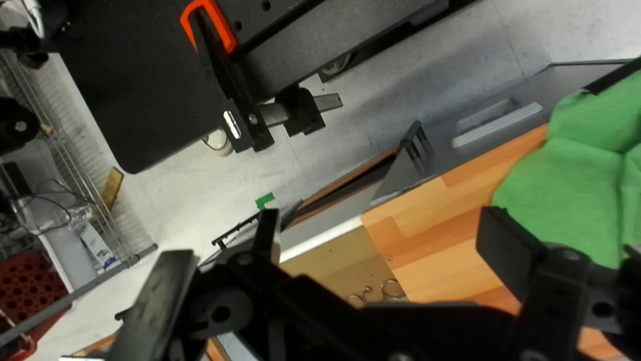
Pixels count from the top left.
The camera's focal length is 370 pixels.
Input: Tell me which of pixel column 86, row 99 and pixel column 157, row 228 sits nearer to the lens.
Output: pixel column 86, row 99
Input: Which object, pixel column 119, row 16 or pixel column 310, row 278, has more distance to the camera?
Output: pixel column 119, row 16
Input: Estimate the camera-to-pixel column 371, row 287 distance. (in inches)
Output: 23.2 inches
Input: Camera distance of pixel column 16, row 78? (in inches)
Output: 53.8 inches
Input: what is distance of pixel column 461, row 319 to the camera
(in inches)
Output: 3.6 inches
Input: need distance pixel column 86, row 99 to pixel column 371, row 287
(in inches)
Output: 18.1 inches
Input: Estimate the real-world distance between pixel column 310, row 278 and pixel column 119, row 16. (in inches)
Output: 12.1 inches
